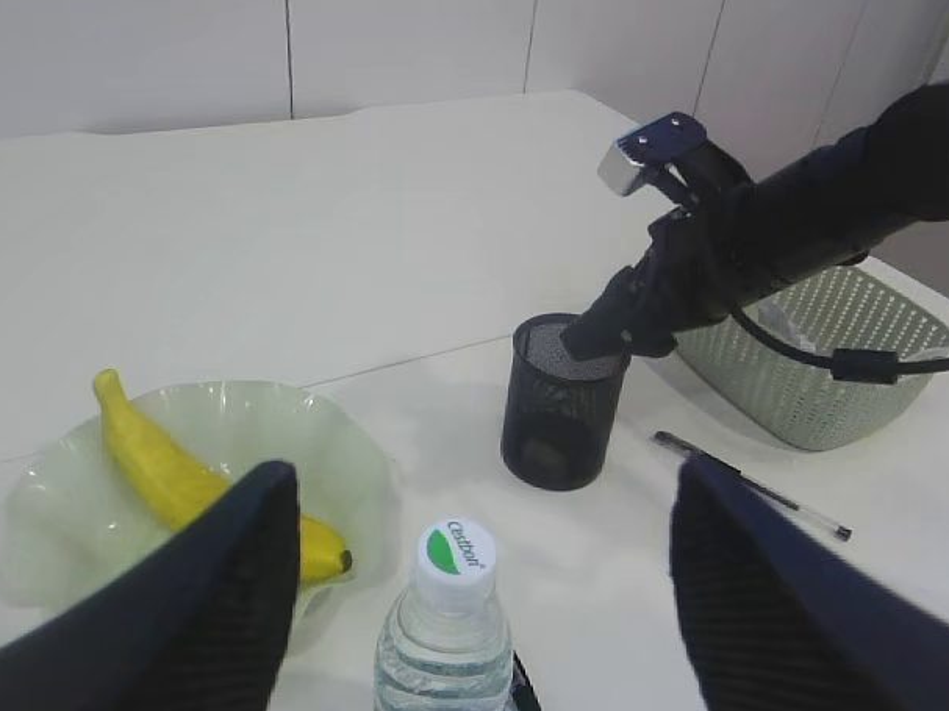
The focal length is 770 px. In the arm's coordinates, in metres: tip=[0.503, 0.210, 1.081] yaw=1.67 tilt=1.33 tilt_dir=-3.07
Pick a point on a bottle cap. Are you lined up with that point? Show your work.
Bottle cap: pixel (455, 564)
Going straight down, the gripper lands: below the image
Offset right in the image ≈ 0.009 m
Offset up in the image ≈ 0.101 m
Image right, in the arm's axes = (cos(yaw), sin(yaw)) = (cos(1.67), sin(1.67)) = (-0.099, 0.995)
Image up, in the arm's axes = (-sin(yaw), cos(yaw)) = (-0.995, -0.099)
Move = offset right · image right + offset up · image up = 0.009 · (-0.099, 0.995) + 0.101 · (-0.995, -0.099) = (-0.101, -0.001) m
New position = tip + move = (0.503, 0.210) + (-0.101, -0.001) = (0.402, 0.209) m
Length of the move = √((-0.101)² + (-0.001)²) = 0.101 m
Lined up (within 0.02 m)? 0.101 ≥ 0.02, so no
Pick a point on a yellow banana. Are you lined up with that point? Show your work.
Yellow banana: pixel (169, 478)
Going straight down, the gripper lands: below the image
Offset right in the image ≈ -0.162 m
Offset up in the image ≈ 0.260 m
Image right, in the arm's axes = (cos(yaw), sin(yaw)) = (cos(1.67), sin(1.67)) = (-0.099, 0.995)
Image up, in the arm's axes = (-sin(yaw), cos(yaw)) = (-0.995, -0.099)
Move = offset right · image right + offset up · image up = -0.162 · (-0.099, 0.995) + 0.260 · (-0.995, -0.099) = (-0.243, -0.187) m
New position = tip + move = (0.503, 0.210) + (-0.243, -0.187) = (0.260, 0.023) m
Length of the move = √((-0.243)² + (-0.187)²) = 0.307 m
Lined up (within 0.02 m)? 0.307 ≥ 0.02, so no
